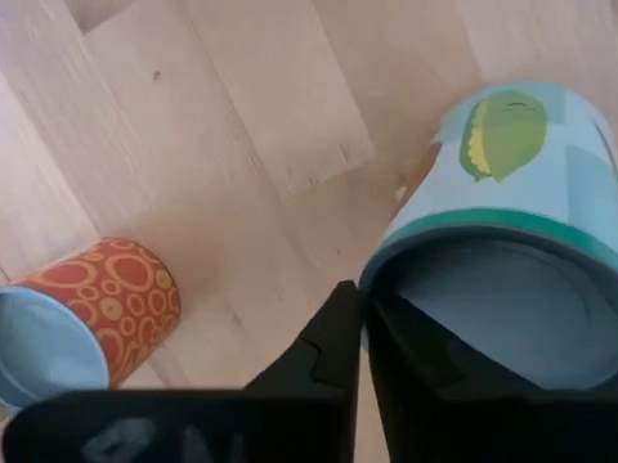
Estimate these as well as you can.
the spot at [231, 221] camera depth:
19.2 cm.
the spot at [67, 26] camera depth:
18.1 cm.
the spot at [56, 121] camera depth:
19.6 cm.
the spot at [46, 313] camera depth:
15.9 cm.
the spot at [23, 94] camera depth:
19.5 cm.
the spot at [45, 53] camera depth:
18.7 cm.
